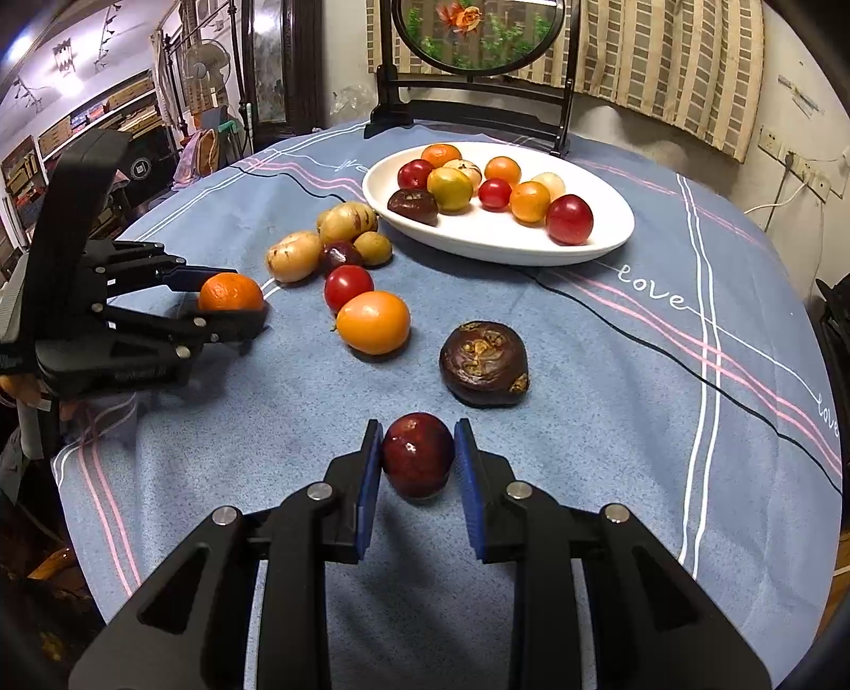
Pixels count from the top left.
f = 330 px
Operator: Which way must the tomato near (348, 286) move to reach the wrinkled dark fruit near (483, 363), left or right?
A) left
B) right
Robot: B
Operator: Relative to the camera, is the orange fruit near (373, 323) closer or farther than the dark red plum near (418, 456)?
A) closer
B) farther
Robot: B
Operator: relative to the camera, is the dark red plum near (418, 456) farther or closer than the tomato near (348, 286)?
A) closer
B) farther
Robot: A
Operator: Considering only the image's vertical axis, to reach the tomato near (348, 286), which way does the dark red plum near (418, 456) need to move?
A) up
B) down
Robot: A
